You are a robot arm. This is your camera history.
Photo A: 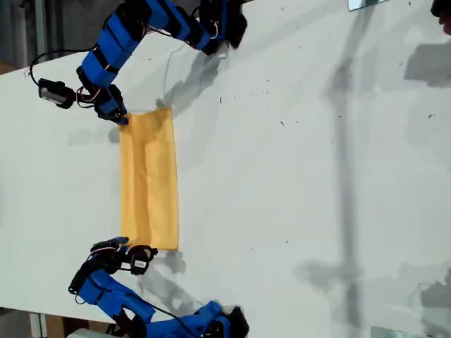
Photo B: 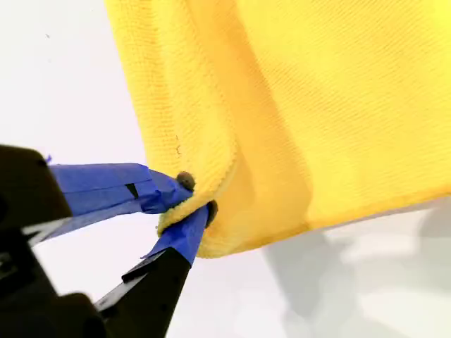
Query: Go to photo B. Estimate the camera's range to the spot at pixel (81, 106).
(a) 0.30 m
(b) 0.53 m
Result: a
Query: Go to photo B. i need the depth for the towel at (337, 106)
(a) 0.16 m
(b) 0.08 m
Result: a
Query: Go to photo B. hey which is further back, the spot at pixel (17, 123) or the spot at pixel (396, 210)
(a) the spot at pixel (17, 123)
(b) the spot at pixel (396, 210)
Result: a
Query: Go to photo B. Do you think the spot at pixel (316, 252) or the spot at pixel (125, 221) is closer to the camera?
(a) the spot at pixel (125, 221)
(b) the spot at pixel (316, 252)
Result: b
